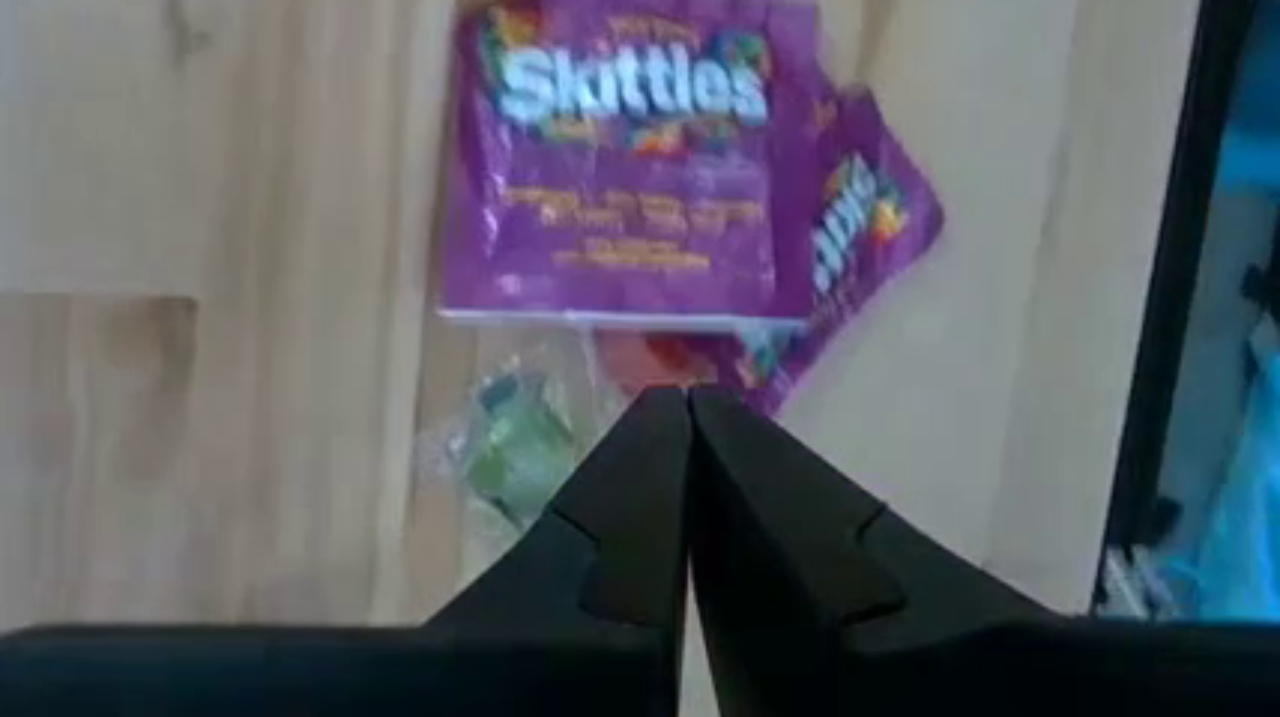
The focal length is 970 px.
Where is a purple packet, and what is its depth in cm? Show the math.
Location: (635, 183)
Opposite edges: (455, 142), (807, 162)
Apparent size = √((807 - 455)² + (162 - 142)²) = 353 px
Actual size ≈ 7.9 cm
Distance = focal length × actual size / apparent size = 970 × 7.9 / 353 = 21.7 cm
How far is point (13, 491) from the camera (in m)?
0.175
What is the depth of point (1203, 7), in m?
0.291
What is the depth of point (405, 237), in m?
0.199
